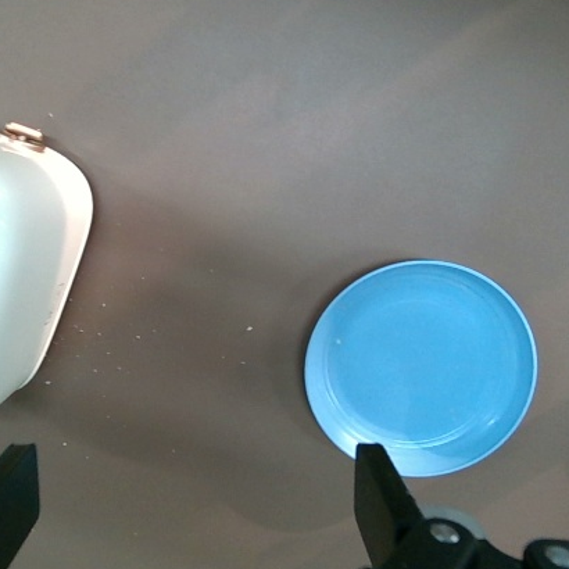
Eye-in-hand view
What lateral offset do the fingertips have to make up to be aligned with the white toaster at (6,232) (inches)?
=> Close to 5.1 in left.
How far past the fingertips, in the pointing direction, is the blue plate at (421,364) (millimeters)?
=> 319 mm ahead.
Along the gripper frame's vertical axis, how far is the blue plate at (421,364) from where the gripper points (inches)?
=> The gripper should go 2.7 in down.
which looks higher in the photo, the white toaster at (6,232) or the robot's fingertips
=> The white toaster at (6,232) is higher in the photo.
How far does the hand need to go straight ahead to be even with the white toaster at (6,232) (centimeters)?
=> That'd be 17.1 cm.
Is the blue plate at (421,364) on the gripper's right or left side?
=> My answer: right.
